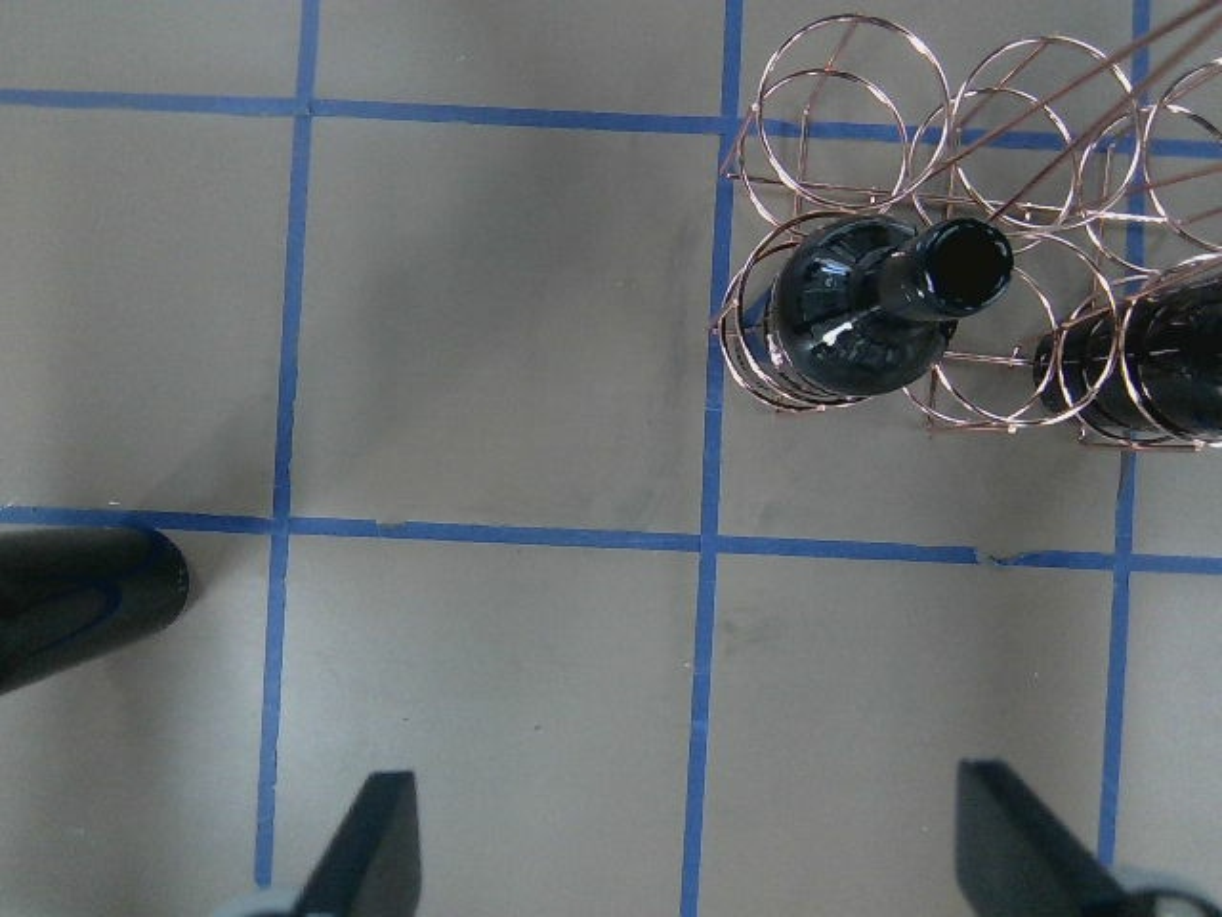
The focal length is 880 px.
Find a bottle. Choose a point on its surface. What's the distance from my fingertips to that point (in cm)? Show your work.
Where the fingertips would meet: pixel (682, 784), depth ≈ 16.0 cm
Bottle: pixel (871, 295), depth ≈ 30.5 cm
Ahead = object depth − fingertip depth = 30.5 − 16.0 = 14.5 cm
Right of the fingertips ≈ 7.5 cm
Down from the fingertips ≈ -11.5 cm
Total distance = √(ahead² + right² + down²) = √(14.5² + 7.5² + (-11.5)²) = 20.0 cm
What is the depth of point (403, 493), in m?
0.504
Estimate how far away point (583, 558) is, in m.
0.504
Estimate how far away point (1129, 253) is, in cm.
50.5
